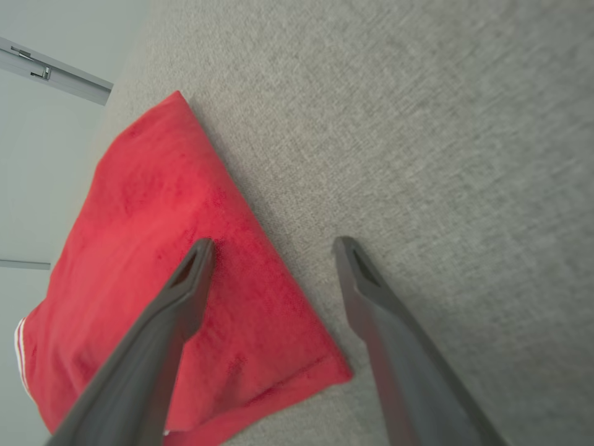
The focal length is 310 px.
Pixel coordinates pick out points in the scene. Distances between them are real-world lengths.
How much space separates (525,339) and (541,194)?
0.03m

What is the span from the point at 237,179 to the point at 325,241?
1.92 inches

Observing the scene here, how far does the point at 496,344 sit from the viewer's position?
75 millimetres

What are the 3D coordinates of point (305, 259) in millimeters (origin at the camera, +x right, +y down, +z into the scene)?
(3, 13, 106)

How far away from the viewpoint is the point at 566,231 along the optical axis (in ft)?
0.22

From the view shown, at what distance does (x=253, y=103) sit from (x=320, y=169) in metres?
0.04

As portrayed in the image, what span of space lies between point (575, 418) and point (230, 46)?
16.5 centimetres

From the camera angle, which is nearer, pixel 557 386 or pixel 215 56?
pixel 557 386

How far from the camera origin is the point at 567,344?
0.07 metres

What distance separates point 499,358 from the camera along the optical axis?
7.5cm

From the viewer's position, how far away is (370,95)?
91 millimetres

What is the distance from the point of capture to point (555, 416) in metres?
0.07

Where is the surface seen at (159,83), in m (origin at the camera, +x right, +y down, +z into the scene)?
(-0.086, -0.087, 0.184)

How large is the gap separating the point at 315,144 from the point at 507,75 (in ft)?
0.17

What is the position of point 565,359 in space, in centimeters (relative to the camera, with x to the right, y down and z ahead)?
(5.7, 2.9, 6.9)

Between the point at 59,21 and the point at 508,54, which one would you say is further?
the point at 59,21

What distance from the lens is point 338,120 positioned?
97 millimetres

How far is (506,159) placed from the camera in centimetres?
7.2

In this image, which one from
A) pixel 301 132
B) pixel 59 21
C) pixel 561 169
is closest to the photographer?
pixel 561 169

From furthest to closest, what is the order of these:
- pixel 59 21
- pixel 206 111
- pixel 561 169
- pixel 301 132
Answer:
pixel 59 21, pixel 206 111, pixel 301 132, pixel 561 169

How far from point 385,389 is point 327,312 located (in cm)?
3.6

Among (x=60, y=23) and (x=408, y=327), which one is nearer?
(x=408, y=327)

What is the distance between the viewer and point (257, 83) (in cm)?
12.1
